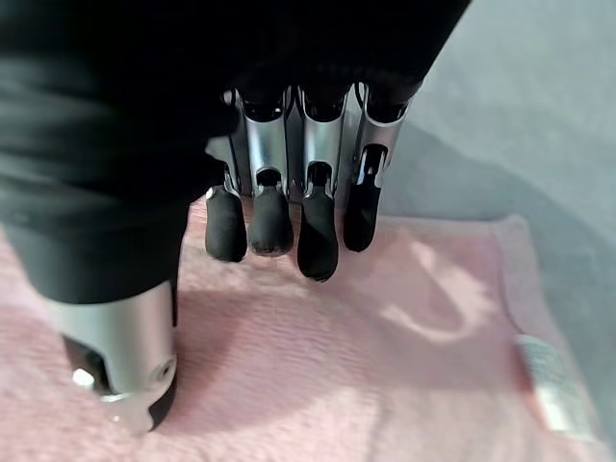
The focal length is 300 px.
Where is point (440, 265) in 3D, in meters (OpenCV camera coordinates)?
(0.075, 0.010, 0.155)

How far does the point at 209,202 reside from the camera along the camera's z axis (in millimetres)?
124

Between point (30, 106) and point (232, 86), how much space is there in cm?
3.3

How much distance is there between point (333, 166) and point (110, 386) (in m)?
0.103

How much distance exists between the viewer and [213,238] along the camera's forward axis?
0.119 metres

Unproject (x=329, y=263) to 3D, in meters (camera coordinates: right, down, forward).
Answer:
(0.014, 0.007, 0.116)

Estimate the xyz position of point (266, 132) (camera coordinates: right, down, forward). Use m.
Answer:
(-0.010, -0.039, 0.106)

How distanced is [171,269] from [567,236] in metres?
0.224

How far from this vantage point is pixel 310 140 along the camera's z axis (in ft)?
0.376

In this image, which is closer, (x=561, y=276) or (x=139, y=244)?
(x=139, y=244)

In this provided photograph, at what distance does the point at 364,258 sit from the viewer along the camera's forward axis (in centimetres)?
14.7

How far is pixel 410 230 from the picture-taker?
158 mm

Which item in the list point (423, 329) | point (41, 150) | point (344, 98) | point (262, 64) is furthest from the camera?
point (423, 329)

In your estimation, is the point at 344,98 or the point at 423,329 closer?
the point at 344,98

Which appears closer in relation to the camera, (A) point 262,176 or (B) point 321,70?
(B) point 321,70

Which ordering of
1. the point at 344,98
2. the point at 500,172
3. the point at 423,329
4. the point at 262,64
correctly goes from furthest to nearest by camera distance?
the point at 500,172, the point at 423,329, the point at 344,98, the point at 262,64

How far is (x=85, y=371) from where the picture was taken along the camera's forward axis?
7.4cm

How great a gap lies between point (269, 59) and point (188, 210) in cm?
3.9

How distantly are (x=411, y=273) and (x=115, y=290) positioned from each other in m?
0.130

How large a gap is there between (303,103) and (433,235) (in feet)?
0.323

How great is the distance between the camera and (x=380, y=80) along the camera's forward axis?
0.093 metres

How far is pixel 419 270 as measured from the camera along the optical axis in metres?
0.152

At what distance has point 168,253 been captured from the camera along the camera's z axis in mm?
67
